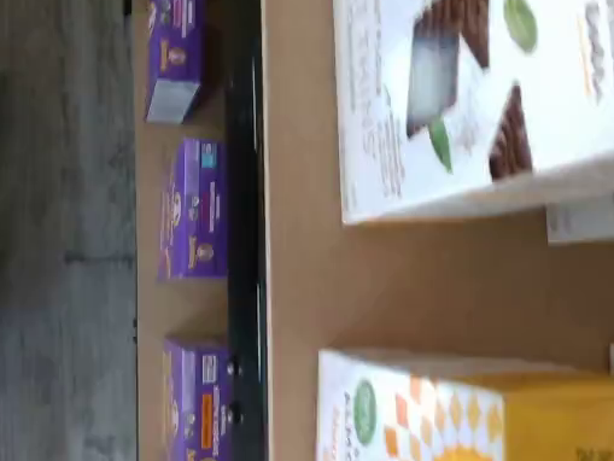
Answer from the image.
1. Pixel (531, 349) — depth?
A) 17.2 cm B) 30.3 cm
B
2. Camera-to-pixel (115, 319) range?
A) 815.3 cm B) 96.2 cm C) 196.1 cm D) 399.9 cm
B
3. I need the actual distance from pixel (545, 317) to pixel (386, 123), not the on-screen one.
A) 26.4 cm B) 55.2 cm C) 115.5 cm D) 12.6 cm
D
